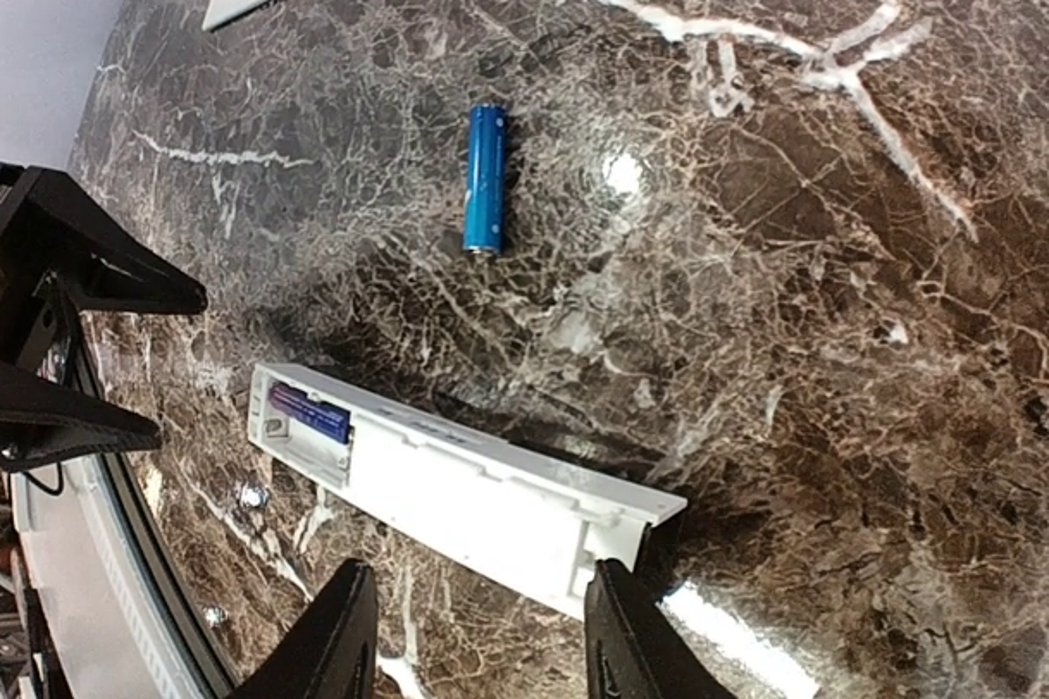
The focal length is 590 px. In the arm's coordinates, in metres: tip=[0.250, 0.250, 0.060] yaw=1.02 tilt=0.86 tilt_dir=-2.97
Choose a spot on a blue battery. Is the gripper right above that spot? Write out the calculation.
Blue battery: pixel (484, 209)
Going straight down, the gripper lands at: (565, 548)
Offset right in the image ~ -0.031 m
Offset up in the image ~ 0.082 m
Image right, in the arm's axes = (cos(yaw), sin(yaw)) = (cos(1.02), sin(1.02)) = (0.523, 0.852)
Image up, in the arm's axes = (-sin(yaw), cos(yaw)) = (-0.852, 0.523)
Move = offset right * image right + offset up * image up = -0.031 * (0.523, 0.852) + 0.082 * (-0.852, 0.523) = (-0.086, 0.016) m
New position = tip + move = (0.250, 0.250) + (-0.086, 0.016) = (0.164, 0.266) m
Length of the move = sqrt((-0.086)**2 + 0.016**2) = 0.087 m
Lined up (within 0.02 m)? 0.087 >= 0.02, so no
